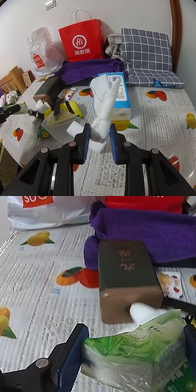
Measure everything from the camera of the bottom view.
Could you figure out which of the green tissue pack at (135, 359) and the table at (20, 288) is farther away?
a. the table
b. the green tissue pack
a.
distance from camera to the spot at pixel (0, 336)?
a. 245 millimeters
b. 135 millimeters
a.
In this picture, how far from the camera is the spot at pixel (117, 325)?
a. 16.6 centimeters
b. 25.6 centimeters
b.
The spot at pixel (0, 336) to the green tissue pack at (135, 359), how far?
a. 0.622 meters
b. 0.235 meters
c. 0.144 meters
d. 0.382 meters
b.
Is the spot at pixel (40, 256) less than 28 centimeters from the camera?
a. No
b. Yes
a.
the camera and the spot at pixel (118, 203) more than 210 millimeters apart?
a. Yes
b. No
a.
